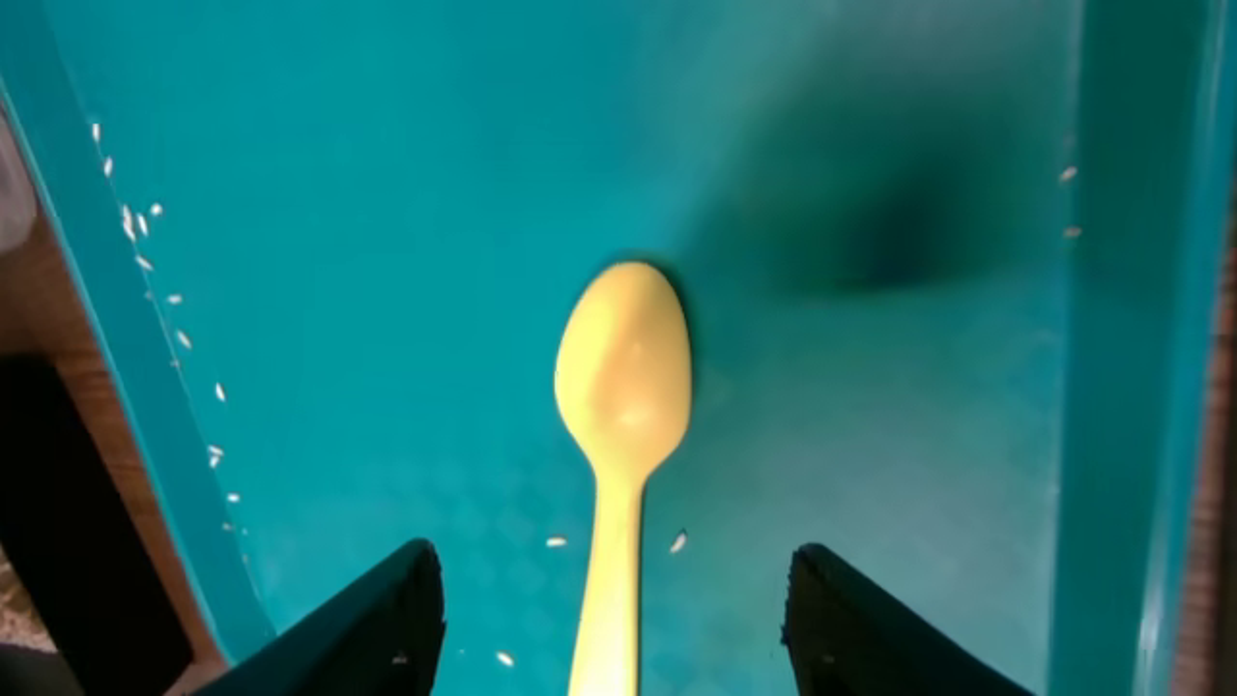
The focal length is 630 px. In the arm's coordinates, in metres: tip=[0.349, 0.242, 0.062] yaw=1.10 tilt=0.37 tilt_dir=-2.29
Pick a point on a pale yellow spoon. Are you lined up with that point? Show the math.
Pale yellow spoon: pixel (625, 356)
Where the gripper would land: (710, 406)
Offset right in the picture ≈ -0.018 m
Offset up in the picture ≈ 0.014 m
Picture right, in the arm's axes = (cos(yaw), sin(yaw)) = (cos(1.10), sin(1.10)) = (0.454, 0.891)
Picture up, in the arm's axes = (-sin(yaw), cos(yaw)) = (-0.891, 0.454)
Move = offset right × picture right + offset up × picture up = -0.018 × (0.454, 0.891) + 0.014 × (-0.891, 0.454) = (-0.021, -0.010) m
Goal = tip + move = (0.349, 0.242) + (-0.021, -0.010) = (0.328, 0.232) m
Distance to move = √((-0.021)² + (-0.010)²) = 0.023 m
Lined up (within 0.02 m)? 0.023 ≥ 0.02, so no
